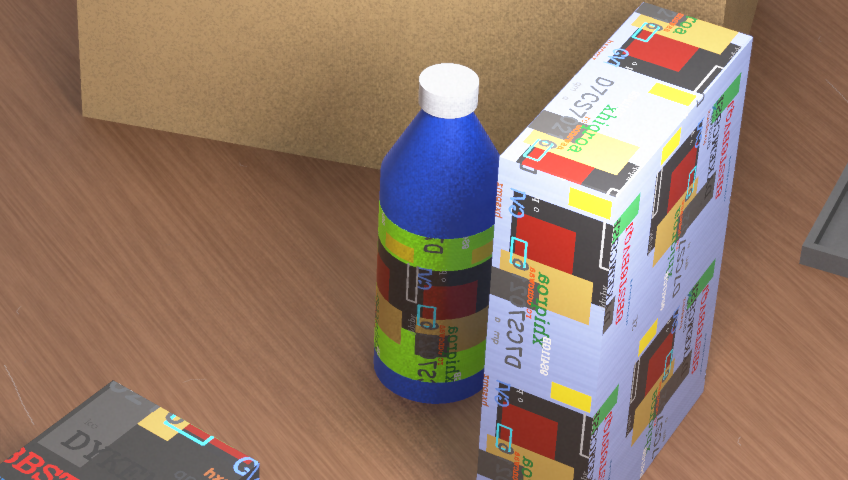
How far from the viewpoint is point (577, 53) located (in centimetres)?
146.8

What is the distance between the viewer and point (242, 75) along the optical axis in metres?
1.53

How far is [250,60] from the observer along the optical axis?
5.010ft

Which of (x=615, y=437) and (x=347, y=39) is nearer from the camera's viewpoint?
(x=615, y=437)

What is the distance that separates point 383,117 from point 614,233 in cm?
38.3

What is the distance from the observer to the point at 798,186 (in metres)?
1.55

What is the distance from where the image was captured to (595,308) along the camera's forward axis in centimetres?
119.6

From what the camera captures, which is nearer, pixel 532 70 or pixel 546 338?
pixel 546 338

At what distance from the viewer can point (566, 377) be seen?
4.030 ft

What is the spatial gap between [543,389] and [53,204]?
1.300 feet

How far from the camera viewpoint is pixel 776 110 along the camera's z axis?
1.62 m

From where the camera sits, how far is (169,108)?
5.128ft

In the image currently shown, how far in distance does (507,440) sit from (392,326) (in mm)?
123

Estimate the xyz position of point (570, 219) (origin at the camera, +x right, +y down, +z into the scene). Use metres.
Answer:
(0.066, -0.009, 1.174)

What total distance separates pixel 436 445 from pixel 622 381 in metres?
0.14

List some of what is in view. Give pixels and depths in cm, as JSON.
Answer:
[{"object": "box", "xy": [611, 254], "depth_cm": 117.4}]

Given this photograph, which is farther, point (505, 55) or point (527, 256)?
point (505, 55)

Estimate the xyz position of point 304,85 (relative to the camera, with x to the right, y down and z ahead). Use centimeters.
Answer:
(-7.1, -9.1, 152.8)
